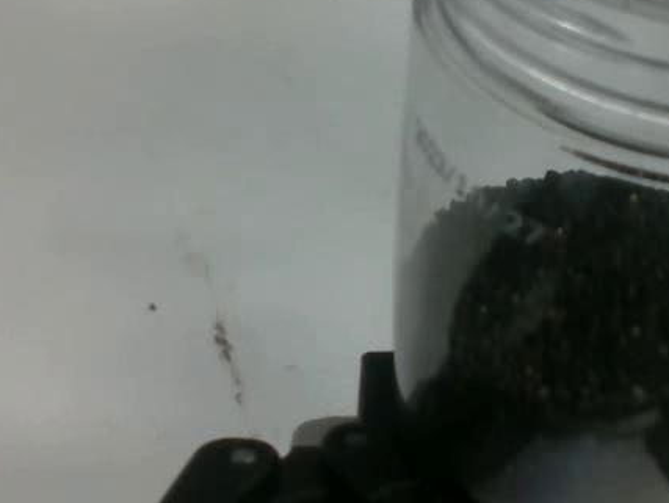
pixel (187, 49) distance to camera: 19.2 inches
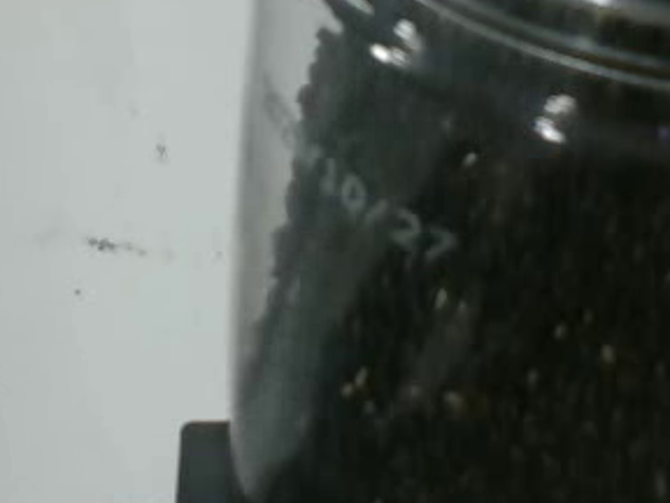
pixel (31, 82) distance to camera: 21.1 inches
